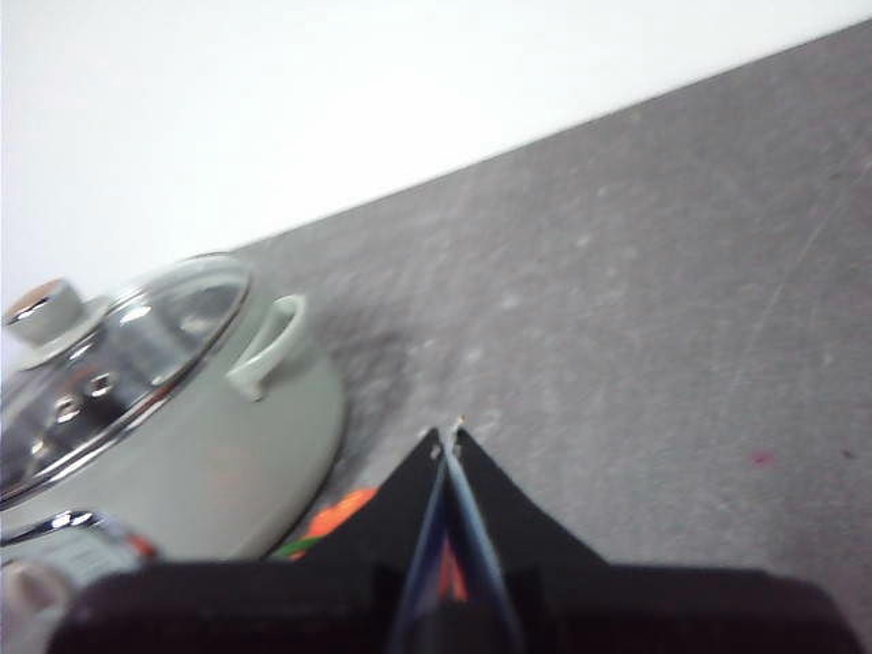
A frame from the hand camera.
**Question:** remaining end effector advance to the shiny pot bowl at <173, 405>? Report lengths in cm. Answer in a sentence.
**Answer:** The approach-axis offset between the TCP and the shiny pot bowl at <173, 405> is 17.6 centimeters.

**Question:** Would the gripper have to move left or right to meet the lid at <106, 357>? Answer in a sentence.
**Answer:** The side of the gripper that the lid at <106, 357> is on is the left.

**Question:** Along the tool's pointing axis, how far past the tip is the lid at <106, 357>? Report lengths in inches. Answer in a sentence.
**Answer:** The gripper's remaining advance to be level with the lid at <106, 357> is 10.2 inches.

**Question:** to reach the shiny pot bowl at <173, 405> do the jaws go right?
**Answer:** nope

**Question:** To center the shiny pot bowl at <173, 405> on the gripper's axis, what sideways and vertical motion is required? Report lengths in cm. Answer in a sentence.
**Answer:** The in-plane displacement from the gripper axis to the shiny pot bowl at <173, 405> amounts to 14.5 centimeters to the left and 8.6 centimeters down.

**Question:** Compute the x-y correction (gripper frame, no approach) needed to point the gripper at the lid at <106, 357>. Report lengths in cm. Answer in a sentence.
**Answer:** To center the lid at <106, 357> on the tool axis, the gripper moves 22.5 centimeters to the left and 9.6 centimeters down.

